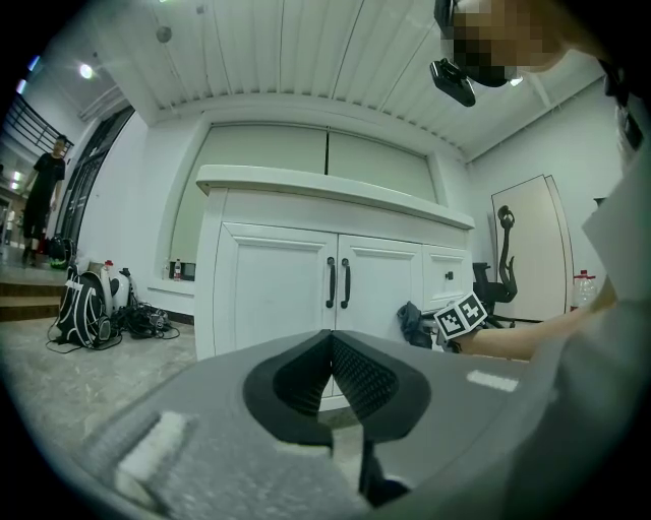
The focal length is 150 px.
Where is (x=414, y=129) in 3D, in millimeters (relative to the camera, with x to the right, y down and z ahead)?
(1414, -2052, 1835)

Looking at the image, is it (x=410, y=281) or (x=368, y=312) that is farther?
(x=410, y=281)

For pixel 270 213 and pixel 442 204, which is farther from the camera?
pixel 442 204

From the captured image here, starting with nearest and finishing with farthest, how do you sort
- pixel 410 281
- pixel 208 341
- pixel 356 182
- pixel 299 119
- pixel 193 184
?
pixel 208 341 → pixel 356 182 → pixel 410 281 → pixel 193 184 → pixel 299 119

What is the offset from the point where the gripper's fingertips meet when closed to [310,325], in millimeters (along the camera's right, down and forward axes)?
(-45, 109, 232)

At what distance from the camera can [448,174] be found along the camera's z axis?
1.93m

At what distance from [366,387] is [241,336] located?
33.3cm

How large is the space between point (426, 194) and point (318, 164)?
1.64 metres

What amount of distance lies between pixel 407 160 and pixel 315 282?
8.534ft

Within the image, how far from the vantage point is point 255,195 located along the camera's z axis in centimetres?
34.0

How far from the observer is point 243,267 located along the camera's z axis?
0.32 meters

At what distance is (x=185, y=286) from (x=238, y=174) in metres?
1.45

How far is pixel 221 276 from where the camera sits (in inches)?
11.82

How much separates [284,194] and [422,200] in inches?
16.71

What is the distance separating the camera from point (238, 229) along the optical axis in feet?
1.05

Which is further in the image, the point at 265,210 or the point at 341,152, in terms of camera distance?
the point at 341,152

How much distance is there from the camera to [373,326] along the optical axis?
0.38m

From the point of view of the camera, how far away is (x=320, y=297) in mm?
355

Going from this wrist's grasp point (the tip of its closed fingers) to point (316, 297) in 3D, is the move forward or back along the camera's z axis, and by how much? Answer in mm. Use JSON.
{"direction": "forward", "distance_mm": 244}

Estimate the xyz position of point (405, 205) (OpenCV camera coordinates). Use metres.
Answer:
(0.232, -0.151, 0.411)

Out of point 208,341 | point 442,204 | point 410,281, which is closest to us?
point 208,341

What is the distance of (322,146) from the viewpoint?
1722 mm

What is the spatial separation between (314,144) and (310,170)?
1.408ft

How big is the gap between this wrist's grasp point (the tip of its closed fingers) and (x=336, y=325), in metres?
0.27

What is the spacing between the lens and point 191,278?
1.26m

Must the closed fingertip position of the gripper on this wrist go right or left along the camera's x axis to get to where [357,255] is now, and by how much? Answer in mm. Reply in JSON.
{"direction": "right", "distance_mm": 73}

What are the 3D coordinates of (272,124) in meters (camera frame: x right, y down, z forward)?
(-0.735, -1.798, 1.628)
